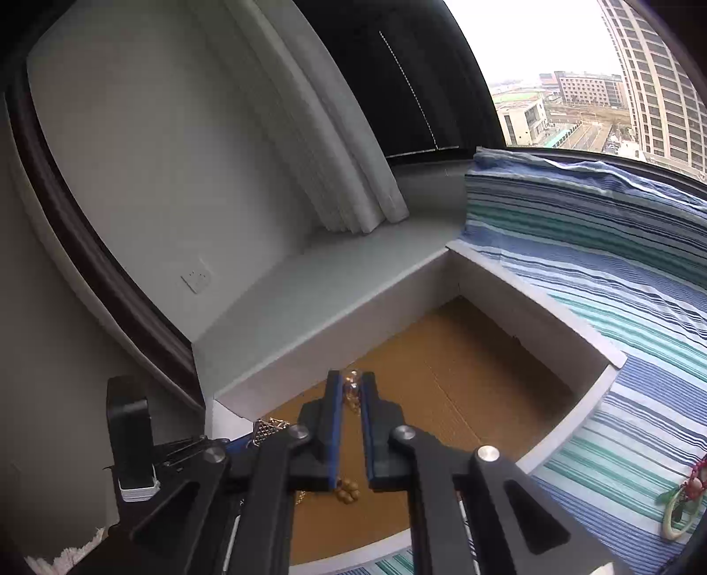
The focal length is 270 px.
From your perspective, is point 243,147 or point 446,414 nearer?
point 446,414

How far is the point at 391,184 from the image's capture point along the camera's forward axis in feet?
2.304

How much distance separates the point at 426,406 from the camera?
33.9 cm

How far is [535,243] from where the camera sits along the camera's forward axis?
0.446 metres

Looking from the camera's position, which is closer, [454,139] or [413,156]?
[454,139]

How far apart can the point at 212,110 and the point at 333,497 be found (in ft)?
3.504

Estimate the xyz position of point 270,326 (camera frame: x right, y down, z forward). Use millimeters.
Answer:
(-202, 55, 679)

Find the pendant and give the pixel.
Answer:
(266, 428)

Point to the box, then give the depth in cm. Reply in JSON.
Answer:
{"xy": [530, 319], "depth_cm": 28.1}

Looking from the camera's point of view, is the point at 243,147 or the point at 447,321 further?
the point at 243,147

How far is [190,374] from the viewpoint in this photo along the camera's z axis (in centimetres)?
74.3

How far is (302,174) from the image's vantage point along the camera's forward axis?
2.631 ft

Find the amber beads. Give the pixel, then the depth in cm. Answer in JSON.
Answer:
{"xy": [352, 389], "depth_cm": 11.6}

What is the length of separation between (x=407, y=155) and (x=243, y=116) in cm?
58.3

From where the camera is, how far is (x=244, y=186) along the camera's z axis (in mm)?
817

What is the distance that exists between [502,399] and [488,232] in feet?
1.240

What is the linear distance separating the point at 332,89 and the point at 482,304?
2.041 ft

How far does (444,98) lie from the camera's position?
530mm

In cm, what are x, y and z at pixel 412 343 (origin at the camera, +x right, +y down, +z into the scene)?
(10.2, 6.2, 42.8)

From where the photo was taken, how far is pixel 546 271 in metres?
0.389
